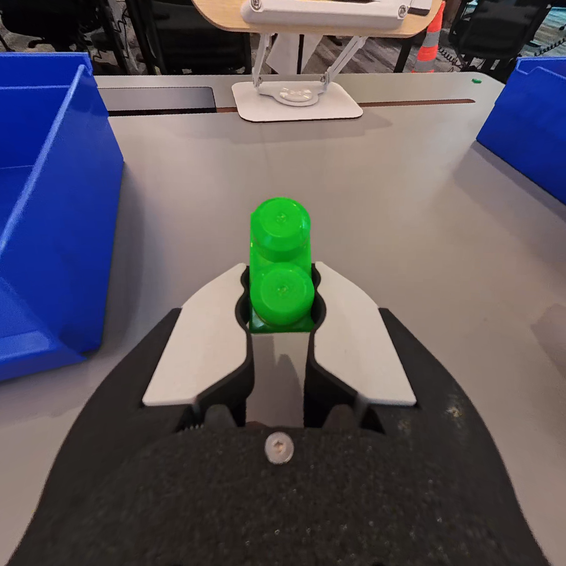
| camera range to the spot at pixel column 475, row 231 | 28 cm |
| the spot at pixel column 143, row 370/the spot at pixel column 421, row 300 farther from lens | the spot at pixel column 421, row 300 |
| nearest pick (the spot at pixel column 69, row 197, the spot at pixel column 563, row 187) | the spot at pixel column 69, row 197 |
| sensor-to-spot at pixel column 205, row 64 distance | 127 cm |
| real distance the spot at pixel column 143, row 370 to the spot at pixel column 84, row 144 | 23 cm |
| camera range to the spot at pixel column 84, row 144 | 20 cm |
